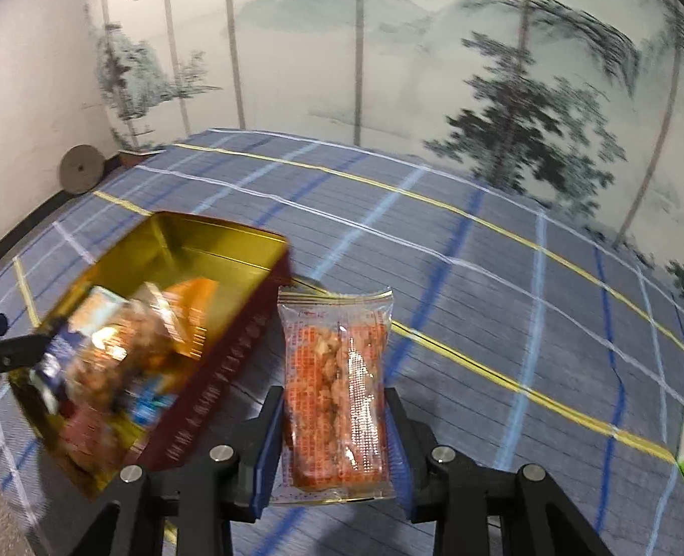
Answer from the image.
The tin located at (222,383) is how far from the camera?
18.5 centimetres
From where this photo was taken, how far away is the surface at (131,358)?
15.9 centimetres
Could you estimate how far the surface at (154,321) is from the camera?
18.4 centimetres
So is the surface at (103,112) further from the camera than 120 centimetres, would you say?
yes
